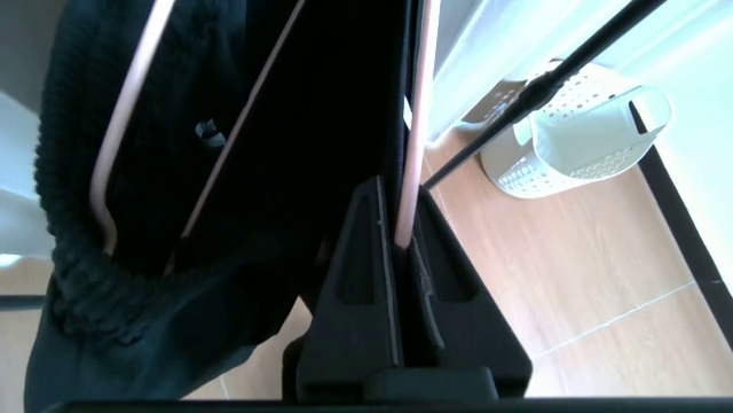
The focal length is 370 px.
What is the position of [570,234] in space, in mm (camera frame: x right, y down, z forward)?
(755, 102, 1339)

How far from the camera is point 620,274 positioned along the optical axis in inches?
51.91

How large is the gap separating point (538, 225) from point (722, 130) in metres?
0.66

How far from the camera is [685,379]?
125.4cm

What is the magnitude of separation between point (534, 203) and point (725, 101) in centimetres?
66.1

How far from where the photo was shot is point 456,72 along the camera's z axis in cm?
90.4

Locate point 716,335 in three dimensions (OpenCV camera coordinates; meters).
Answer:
(1.257, 0.459, 1.302)

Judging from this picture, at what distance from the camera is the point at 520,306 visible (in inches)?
49.07

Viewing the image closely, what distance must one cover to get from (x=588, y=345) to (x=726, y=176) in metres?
0.74

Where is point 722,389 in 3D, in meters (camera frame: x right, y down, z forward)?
(1.226, 0.625, 1.253)

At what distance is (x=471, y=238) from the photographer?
1.28 metres

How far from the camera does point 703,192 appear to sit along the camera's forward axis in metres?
1.30

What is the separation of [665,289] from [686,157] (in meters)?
0.49

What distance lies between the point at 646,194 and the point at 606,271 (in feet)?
1.24

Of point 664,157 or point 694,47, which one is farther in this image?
point 664,157

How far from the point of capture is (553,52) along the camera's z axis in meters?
0.84

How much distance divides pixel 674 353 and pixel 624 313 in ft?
0.70

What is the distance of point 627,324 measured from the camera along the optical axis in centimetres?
127.5

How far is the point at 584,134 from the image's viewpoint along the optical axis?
1.29m
